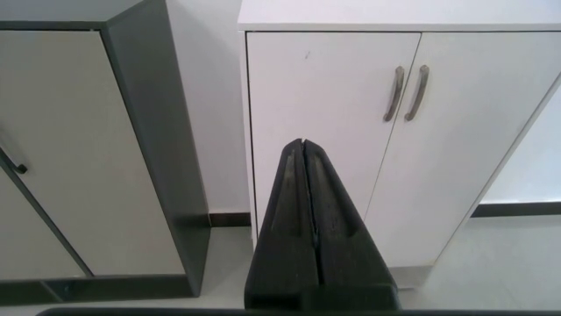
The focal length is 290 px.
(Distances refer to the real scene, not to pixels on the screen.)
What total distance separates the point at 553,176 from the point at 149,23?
127.8cm

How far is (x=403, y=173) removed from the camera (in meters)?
0.55

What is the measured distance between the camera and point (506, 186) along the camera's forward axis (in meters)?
0.97

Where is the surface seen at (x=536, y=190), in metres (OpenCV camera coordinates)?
(0.909, 0.101, 0.989)

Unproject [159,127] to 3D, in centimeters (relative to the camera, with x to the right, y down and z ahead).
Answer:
(-23.3, -6.7, 54.9)

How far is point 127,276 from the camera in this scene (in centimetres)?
72.7

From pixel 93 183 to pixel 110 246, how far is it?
0.647 ft

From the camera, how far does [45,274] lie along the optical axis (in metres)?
0.70

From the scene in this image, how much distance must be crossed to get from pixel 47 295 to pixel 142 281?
0.26 metres

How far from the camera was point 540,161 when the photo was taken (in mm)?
903

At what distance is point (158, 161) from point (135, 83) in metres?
0.15

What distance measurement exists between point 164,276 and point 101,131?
43.7cm

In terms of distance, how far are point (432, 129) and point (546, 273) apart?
80.8 centimetres

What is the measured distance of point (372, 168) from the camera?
0.54 metres

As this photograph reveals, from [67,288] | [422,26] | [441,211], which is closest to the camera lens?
[422,26]

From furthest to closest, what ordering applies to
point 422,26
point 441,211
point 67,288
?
point 67,288, point 441,211, point 422,26

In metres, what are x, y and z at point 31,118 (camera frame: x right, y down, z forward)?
(-0.391, -0.070, 0.442)

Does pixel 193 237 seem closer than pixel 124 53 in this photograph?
No

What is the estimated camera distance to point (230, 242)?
957 millimetres

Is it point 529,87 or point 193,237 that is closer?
point 529,87

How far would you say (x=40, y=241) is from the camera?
2.038 feet

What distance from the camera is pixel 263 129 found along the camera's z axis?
1.553 ft

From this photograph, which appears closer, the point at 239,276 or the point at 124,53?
the point at 124,53
